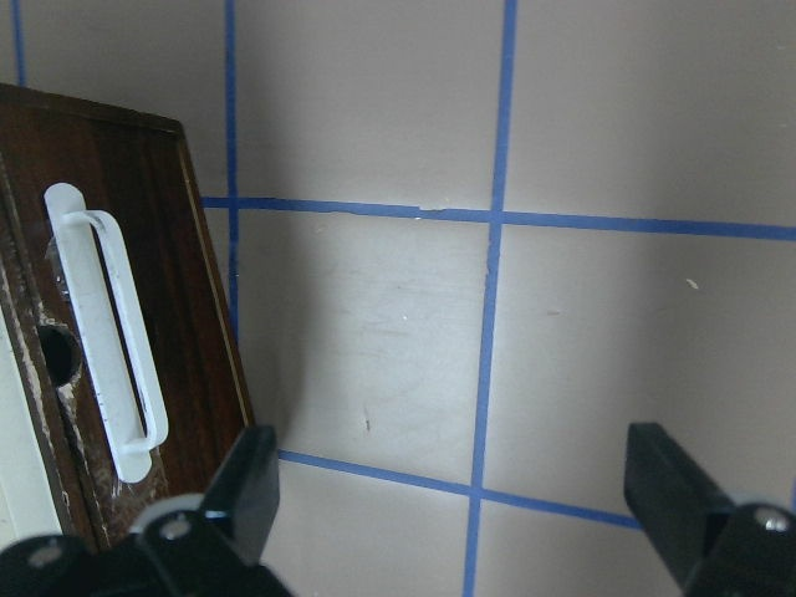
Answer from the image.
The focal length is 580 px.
Centering the tool tip on the long white bar handle at (72,223) calls for a sideways translation of 233 millimeters to the left.
The tool-frame vertical offset from the gripper line to the long white bar handle at (72,223) comes out to 40 millimeters up.
